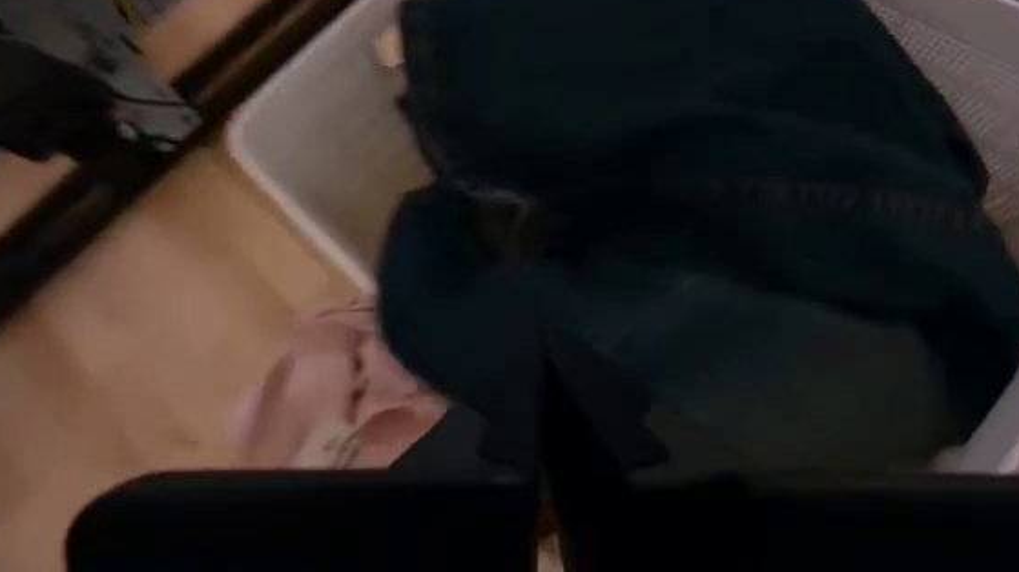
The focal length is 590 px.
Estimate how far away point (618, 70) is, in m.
0.293
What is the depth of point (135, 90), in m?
0.578
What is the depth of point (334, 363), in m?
0.454
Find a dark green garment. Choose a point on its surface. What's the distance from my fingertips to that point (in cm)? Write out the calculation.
Where the fingertips would meet: pixel (535, 348), depth ≈ 10.9 cm
Dark green garment: pixel (671, 97), depth ≈ 28.3 cm
Forward = object depth − fingertip depth = 28.3 − 10.9 = 17.4 cm
Right of the fingertips ≈ 8.2 cm
Down from the fingertips ≈ -9.0 cm
Total distance = √(forward² + right² + down²) = √(17.4² + 8.2² + (-9.0)²) = 21.2 cm
